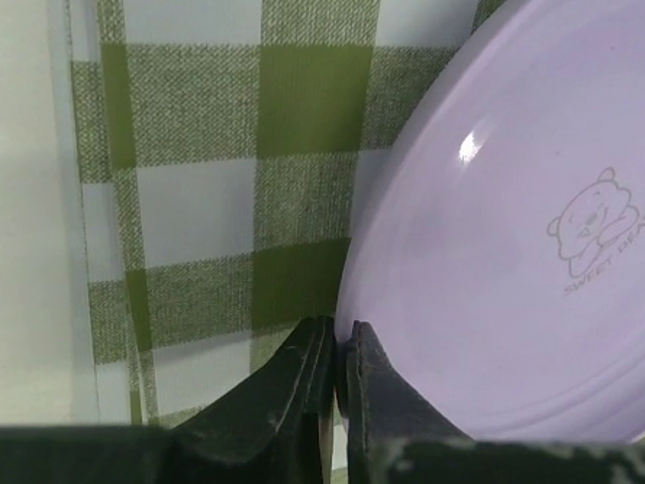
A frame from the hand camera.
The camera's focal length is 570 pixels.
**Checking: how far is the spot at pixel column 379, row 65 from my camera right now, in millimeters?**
126 mm.

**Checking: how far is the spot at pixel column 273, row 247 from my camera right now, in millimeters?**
140 mm.

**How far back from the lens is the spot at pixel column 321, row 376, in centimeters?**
10.3 cm.

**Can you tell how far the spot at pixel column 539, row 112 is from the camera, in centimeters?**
14.0 cm.

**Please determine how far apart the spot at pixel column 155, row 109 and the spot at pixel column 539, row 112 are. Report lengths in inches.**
3.6 in.

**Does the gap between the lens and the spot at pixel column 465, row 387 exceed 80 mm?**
Yep.

